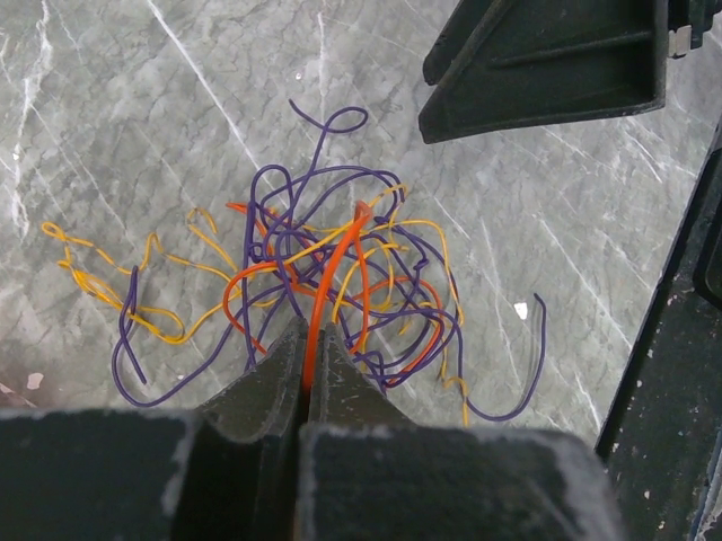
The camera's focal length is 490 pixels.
> State how much farther from the camera the surface at 360,74 is than the surface at 43,200. Reply in plain English.
The surface at 360,74 sits deeper in the scene than the surface at 43,200, by 6.6 cm.
> How far does the surface at 105,115 lie from the point of view of this shot? Reply in plain English.
The scene depth at the surface at 105,115 is 23.7 cm.
> Distance of the surface at 135,203 from the lens? Reply in plain English.
The surface at 135,203 appears at a camera distance of 23.1 cm.
> How far does the surface at 105,115 sit from the surface at 448,50? Reply in plain English.
Straight-line distance, the surface at 448,50 to the surface at 105,115: 17.3 cm.
